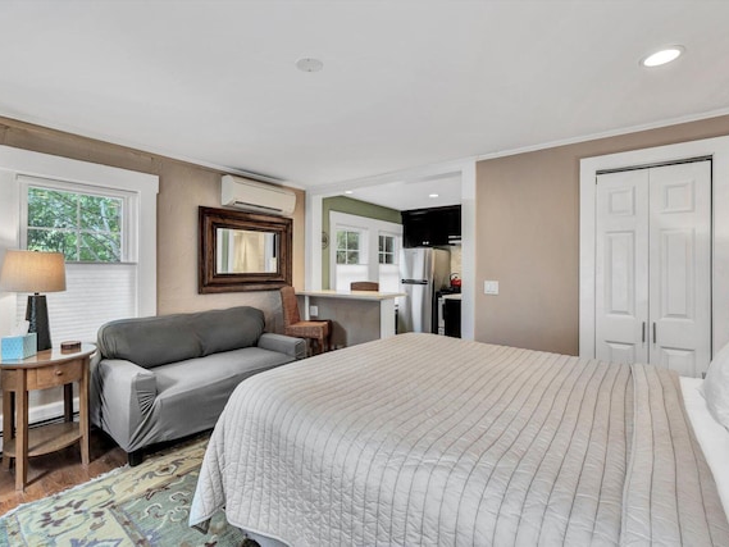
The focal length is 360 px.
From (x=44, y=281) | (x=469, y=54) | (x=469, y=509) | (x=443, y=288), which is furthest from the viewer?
(x=443, y=288)

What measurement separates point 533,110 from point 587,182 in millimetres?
864

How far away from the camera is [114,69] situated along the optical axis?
6.23 ft

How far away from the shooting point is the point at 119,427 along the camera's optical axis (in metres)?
2.27

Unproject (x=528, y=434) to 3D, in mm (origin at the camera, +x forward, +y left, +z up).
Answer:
(1137, -506, -500)

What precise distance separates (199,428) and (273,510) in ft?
4.86

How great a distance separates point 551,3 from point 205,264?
329cm

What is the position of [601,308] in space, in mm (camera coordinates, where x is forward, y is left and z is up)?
(2864, -1835, -269)

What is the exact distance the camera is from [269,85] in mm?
2079

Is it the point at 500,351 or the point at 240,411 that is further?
the point at 500,351

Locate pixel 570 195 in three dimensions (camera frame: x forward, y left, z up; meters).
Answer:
(2.98, -1.67, 0.63)

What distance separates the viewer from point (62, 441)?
86.9 inches

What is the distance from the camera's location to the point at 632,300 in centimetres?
277

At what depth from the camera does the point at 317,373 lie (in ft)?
5.53

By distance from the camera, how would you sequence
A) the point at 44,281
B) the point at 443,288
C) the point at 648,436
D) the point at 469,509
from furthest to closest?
1. the point at 443,288
2. the point at 44,281
3. the point at 648,436
4. the point at 469,509

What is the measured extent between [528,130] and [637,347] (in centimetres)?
182

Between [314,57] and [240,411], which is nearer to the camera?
[240,411]

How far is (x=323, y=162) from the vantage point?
3585 mm

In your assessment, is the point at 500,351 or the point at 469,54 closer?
the point at 469,54

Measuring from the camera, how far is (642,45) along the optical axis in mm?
1728

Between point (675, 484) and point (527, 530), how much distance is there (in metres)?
0.37

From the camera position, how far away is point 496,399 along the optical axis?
4.73 feet

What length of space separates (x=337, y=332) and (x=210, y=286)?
1558 mm
